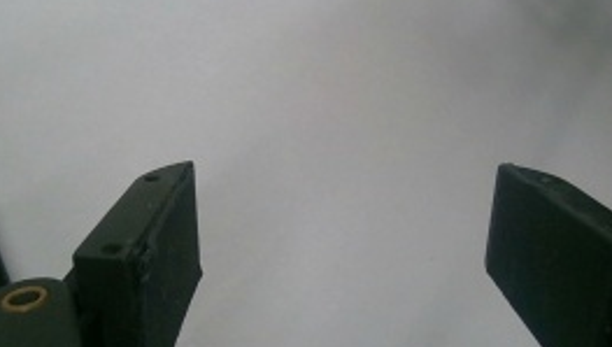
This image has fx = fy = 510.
Could you check which is nearer to the camera, the point at column 336, row 266 or the point at column 520, row 199?
point at column 520, row 199
The point at column 433, row 192 vs the point at column 299, row 234, which is nearer the lens?
point at column 299, row 234
What's the depth of the point at column 450, row 266 in this frame? Measure in centimetres. Leave out the unit.
20
What's the depth to the point at column 80, row 54? Measure in centimetres. Leave out the unit.
19
Camera distance of the point at column 510, row 94? Measure in centimetres. Leave out the unit.
27
